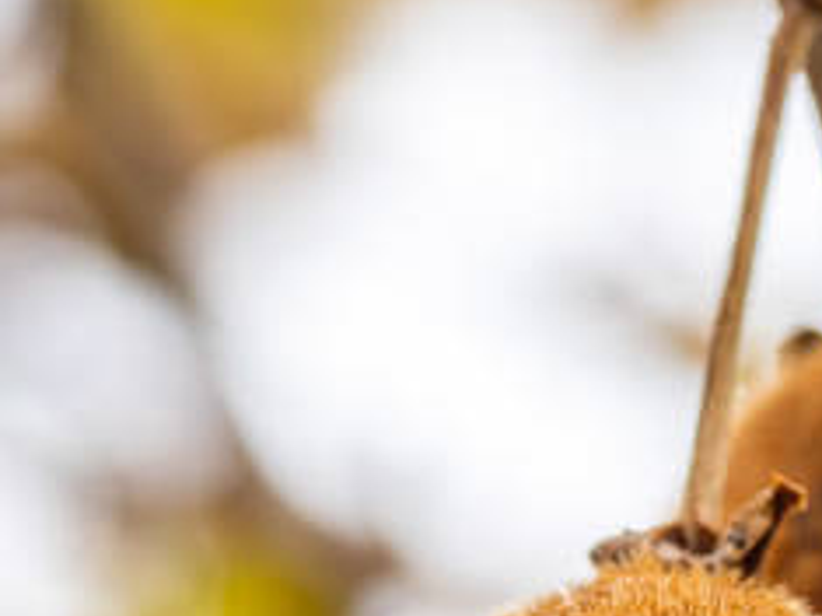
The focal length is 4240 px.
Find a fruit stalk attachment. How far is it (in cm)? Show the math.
Location: (739, 288)
Endpoints: (690, 547), (788, 8)
Apparent span = √((788 - 690)² + (547 - 8)²) = 548 px
Actual span ≈ 5.2 cm
Depth = focal length × actual span / apparent span = 4240 × 5.2 / 548 = 40.2 cm
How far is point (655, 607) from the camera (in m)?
0.377
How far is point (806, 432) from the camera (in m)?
0.436
